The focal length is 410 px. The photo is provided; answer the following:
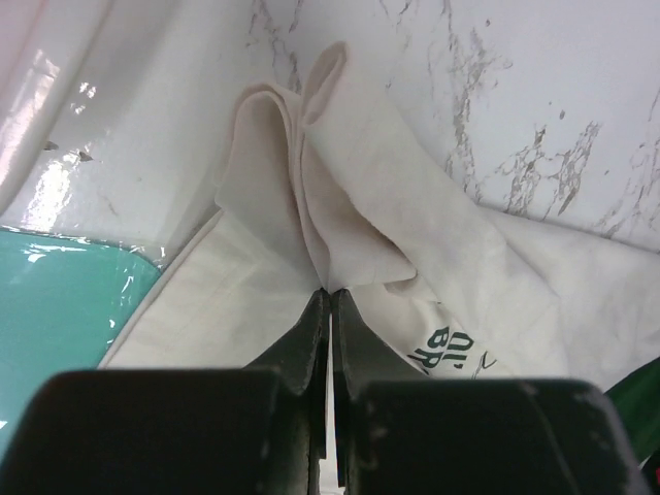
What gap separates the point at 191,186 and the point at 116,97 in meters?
0.045

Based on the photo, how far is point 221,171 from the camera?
17.9 centimetres

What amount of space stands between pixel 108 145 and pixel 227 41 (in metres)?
0.064

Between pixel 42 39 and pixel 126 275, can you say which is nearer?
pixel 42 39

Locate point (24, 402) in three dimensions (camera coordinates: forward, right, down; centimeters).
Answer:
(19.0, -14.8, 7.3)

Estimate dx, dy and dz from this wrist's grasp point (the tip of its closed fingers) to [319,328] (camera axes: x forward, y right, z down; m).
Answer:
(-0.045, -0.003, 0.002)

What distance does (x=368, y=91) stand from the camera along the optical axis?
0.176 metres

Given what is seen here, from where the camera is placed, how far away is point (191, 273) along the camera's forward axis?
0.635 feet

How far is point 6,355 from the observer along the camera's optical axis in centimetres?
17.9

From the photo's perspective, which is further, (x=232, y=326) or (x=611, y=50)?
(x=611, y=50)

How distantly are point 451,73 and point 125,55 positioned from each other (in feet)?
0.493

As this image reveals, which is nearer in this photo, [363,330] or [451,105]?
[363,330]

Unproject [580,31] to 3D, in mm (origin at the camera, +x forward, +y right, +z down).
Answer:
(225, 138, -123)

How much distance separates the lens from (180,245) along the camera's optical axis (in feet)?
0.621

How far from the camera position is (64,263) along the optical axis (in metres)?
0.174

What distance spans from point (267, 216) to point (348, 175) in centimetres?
4.2

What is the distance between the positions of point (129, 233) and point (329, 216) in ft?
0.297

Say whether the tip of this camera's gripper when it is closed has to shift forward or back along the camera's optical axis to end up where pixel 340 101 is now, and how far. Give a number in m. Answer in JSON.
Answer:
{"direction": "forward", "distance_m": 0.022}

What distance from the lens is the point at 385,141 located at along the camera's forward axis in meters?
0.187

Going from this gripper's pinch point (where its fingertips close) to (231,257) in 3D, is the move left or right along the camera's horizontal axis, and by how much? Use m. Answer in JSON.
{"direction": "left", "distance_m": 0.049}

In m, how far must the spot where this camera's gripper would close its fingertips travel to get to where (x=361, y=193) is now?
0.063

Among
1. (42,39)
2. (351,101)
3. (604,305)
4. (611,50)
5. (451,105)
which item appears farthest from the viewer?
(604,305)

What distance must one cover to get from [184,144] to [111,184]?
3.4cm

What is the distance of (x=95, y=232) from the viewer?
0.174 metres

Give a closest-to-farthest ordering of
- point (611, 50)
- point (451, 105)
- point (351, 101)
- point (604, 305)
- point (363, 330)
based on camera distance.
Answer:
point (363, 330), point (351, 101), point (451, 105), point (611, 50), point (604, 305)

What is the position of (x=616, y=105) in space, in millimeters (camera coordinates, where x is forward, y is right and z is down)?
(256, 180, -92)

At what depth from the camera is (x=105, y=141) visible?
0.162m
